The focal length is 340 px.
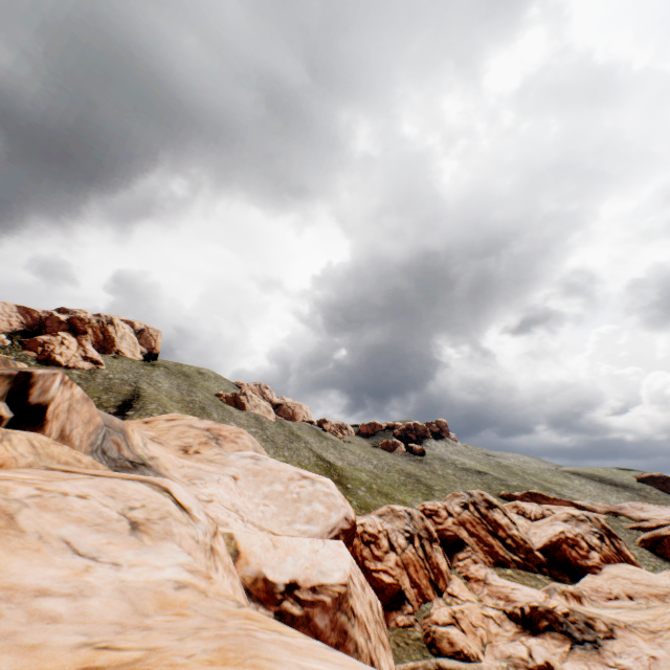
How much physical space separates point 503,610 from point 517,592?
339 cm

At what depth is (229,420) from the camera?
78.1 m

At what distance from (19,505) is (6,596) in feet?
7.74

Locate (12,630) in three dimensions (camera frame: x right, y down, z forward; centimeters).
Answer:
(-313, 287, 325)

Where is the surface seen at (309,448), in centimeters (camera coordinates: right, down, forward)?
(-584, 2585, 7625)

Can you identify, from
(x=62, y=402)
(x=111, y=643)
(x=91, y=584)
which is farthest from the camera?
(x=62, y=402)

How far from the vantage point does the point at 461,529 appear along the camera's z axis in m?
44.9

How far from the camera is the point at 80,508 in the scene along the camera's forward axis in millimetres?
6125

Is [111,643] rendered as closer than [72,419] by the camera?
Yes

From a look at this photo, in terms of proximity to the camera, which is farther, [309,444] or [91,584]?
[309,444]

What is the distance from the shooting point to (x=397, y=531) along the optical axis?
3691 cm

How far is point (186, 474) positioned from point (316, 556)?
8.54 meters

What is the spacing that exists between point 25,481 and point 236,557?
233 inches

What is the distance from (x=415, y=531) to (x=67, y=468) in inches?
1493

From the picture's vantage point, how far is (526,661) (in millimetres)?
25922

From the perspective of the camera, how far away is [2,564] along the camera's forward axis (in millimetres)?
4266

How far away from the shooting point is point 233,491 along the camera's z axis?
55.5 ft

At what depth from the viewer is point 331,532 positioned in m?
16.7

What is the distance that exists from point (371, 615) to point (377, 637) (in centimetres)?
60

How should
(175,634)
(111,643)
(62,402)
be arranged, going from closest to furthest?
(111,643)
(175,634)
(62,402)

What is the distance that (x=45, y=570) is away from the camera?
4398mm

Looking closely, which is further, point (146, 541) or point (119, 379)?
point (119, 379)

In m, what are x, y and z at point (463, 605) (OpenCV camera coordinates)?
(12.30, 25.95, 32.12)
